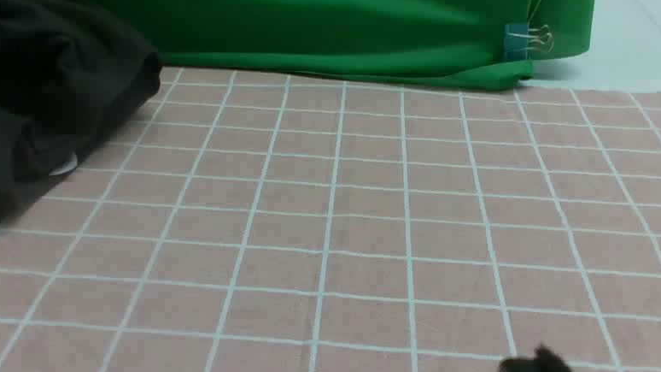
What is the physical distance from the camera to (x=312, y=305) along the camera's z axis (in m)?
0.394

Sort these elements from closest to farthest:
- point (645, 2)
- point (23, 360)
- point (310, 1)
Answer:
point (23, 360) → point (310, 1) → point (645, 2)

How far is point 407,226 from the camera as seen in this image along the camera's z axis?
46.7cm

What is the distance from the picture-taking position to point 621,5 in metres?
0.915

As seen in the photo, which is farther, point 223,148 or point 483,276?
point 223,148

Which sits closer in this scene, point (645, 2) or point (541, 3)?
point (541, 3)

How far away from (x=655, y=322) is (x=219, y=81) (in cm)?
39.3

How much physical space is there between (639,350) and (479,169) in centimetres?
19.0

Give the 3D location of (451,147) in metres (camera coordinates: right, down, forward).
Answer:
(0.088, -0.028, 0.567)

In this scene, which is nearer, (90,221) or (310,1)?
(90,221)

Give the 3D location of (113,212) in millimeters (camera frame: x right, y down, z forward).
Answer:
(-129, 16, 458)

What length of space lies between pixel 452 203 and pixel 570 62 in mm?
315

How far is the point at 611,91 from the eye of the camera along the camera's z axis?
0.680 metres

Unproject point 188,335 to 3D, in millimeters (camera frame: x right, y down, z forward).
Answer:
(-68, 71, 367)

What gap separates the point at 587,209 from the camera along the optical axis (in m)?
0.498

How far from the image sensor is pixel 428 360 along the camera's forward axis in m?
0.363

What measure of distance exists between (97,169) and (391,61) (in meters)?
0.288

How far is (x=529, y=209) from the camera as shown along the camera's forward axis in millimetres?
494

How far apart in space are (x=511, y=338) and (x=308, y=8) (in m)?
0.382

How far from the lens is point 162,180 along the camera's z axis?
0.495 meters

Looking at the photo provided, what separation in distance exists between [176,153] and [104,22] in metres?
0.106

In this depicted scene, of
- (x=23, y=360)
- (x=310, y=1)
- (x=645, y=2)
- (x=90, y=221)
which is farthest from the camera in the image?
(x=645, y=2)

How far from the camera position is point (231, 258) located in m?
0.425
